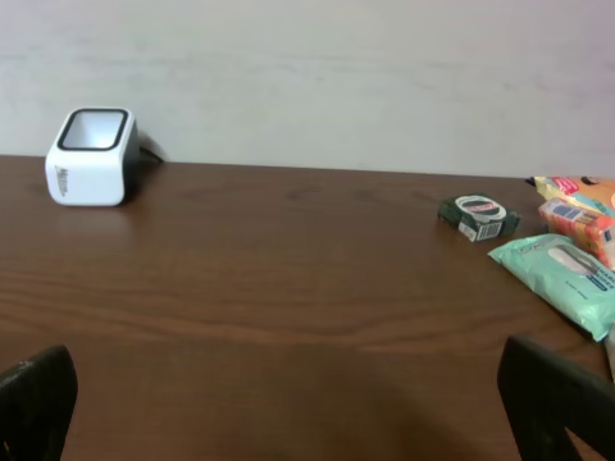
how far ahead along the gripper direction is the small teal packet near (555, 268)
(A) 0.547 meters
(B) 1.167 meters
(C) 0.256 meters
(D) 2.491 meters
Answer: (C)
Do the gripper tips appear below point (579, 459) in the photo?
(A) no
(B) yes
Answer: (A)
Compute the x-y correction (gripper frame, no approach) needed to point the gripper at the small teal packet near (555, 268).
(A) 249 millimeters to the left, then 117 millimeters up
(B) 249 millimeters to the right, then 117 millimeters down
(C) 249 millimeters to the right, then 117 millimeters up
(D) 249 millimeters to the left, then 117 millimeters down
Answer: (B)
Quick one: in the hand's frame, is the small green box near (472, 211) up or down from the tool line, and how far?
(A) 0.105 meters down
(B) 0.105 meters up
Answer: (A)
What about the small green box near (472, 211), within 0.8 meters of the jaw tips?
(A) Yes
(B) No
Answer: (A)
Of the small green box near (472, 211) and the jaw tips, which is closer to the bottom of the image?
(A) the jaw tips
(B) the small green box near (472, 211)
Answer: (A)
